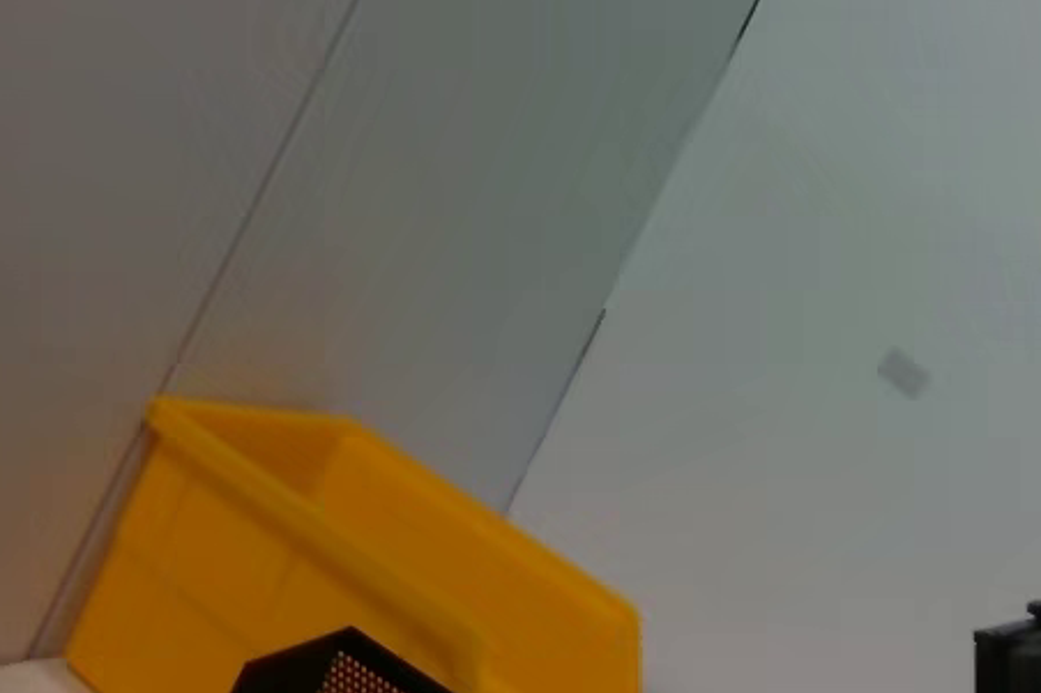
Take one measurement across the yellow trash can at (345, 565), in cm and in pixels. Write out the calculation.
True size ≈ 19.8 cm
Opposite edges: (104, 565), (570, 565)
Size in pixels = 570 − 104 = 466 px
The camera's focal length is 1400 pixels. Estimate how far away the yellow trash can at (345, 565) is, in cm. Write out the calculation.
Distance from the camera = focal length × true size / size in pixels = 1400 × 19.8 / 466 = 59.5 cm
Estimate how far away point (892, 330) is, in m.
0.890
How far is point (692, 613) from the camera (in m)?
0.911
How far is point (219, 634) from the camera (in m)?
0.554
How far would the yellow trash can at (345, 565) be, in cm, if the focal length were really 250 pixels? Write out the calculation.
Distance from the camera = focal length × true size / size in pixels = 250 × 19.8 / 466 = 10.6 cm
